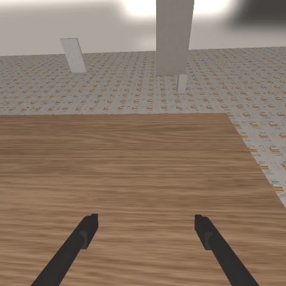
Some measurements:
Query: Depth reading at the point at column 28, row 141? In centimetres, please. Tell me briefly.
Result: About 43.9 cm from the camera.
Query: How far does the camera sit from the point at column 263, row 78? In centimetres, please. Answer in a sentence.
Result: It's about 216.1 cm away.
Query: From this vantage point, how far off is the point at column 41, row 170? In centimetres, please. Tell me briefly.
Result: Around 35.8 cm.
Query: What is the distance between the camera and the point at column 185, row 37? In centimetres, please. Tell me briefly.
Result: Estimated at 207.9 cm.
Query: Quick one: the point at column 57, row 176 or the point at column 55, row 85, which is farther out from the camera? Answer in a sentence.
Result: I think the point at column 55, row 85.
